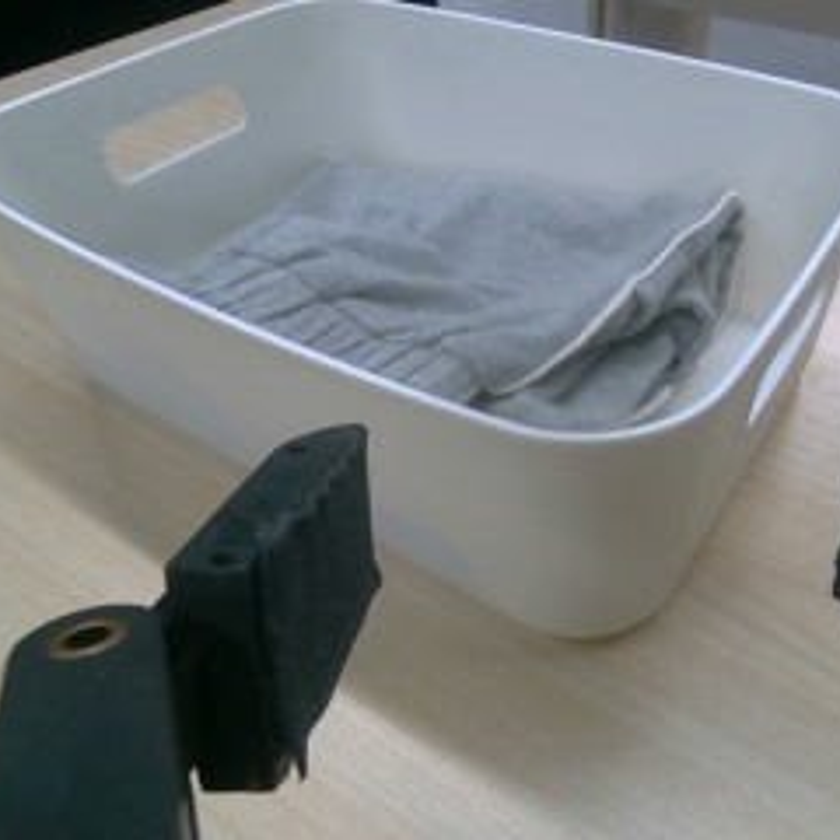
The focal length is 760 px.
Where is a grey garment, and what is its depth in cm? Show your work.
Position in the image: (481, 292)
Endpoints: (166, 273), (721, 317)
Size in the image = √((721 - 166)² + (317 - 273)²) = 557 px
True size ≈ 19.6 cm
Distance from the camera = focal length × true size / size in the image = 760 × 19.6 / 557 = 26.7 cm
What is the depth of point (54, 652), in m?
0.061
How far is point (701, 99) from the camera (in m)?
0.294
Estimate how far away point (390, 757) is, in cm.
20.0
